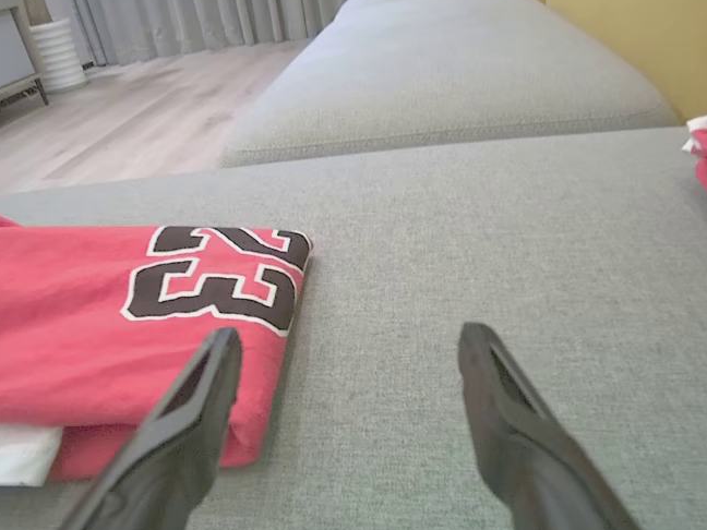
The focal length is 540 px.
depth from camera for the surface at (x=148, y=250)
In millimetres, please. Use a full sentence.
The surface at (x=148, y=250) lies at roughly 255 mm from the camera.
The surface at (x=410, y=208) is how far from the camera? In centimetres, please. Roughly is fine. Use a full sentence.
Measured from the camera, the surface at (x=410, y=208) is 33 cm away.
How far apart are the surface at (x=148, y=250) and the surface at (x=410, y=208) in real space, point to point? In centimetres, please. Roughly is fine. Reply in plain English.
Straight-line distance, the surface at (x=148, y=250) to the surface at (x=410, y=208): 15 cm.
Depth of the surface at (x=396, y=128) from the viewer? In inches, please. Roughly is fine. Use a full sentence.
The surface at (x=396, y=128) is at a depth of 25 in.
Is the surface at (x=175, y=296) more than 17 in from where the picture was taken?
No
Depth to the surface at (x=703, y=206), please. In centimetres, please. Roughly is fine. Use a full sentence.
Seen from the camera, the surface at (x=703, y=206) lies at a depth of 30 cm.
